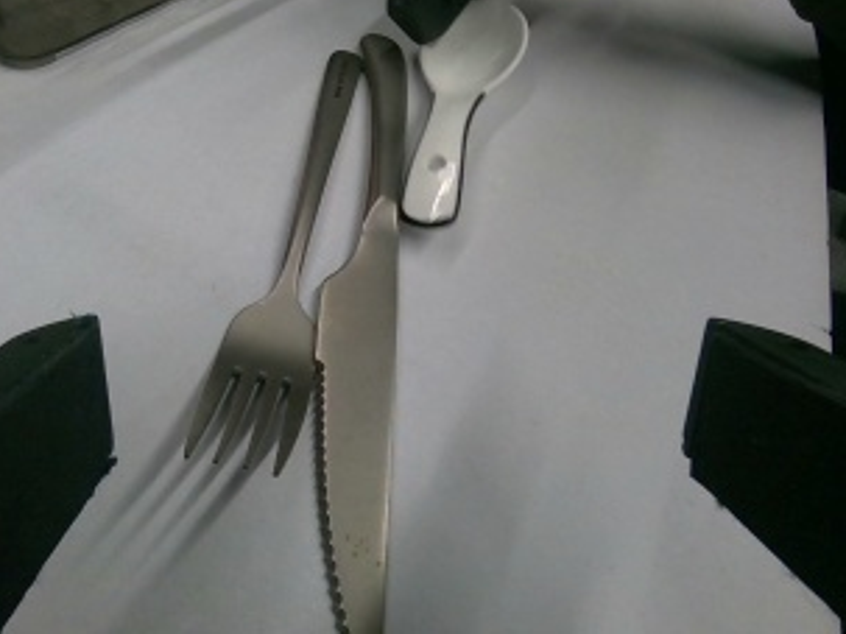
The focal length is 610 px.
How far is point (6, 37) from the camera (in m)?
0.196
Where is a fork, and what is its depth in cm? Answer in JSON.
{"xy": [258, 381], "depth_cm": 14.4}
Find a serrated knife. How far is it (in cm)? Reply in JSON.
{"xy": [358, 300], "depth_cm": 16.4}
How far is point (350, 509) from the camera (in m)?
0.128
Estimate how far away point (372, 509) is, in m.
0.129
